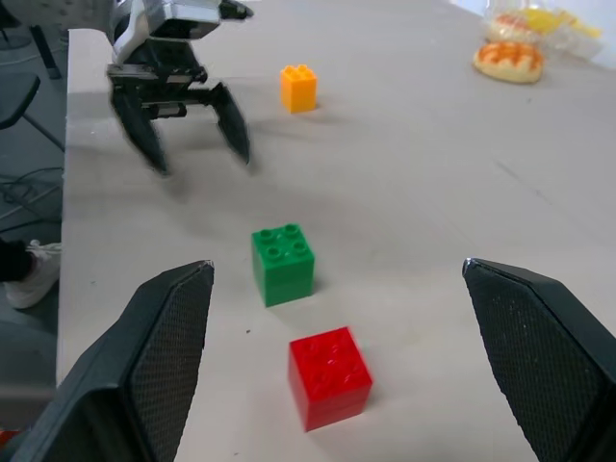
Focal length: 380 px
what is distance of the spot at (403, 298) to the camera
23.7 cm
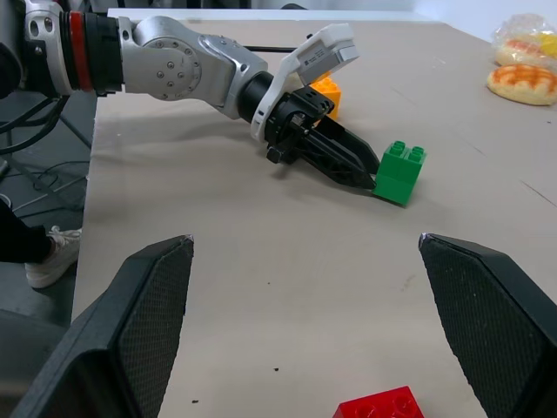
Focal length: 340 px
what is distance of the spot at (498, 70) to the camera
50.9 cm
